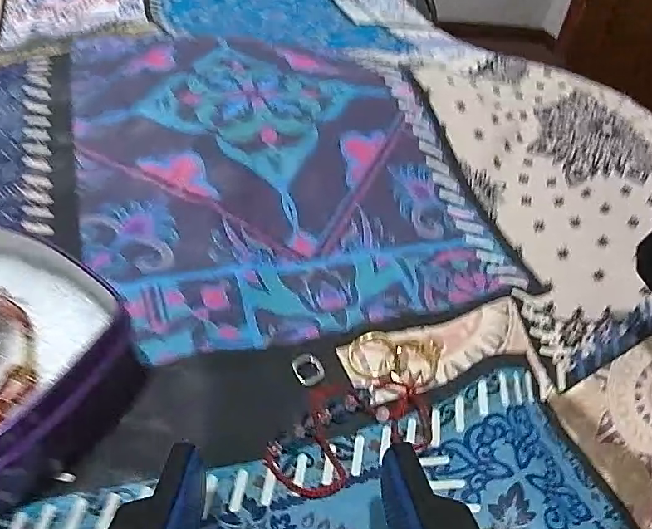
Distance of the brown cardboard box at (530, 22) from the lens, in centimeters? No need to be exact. I can't see the brown cardboard box here.
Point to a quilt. (585, 193)
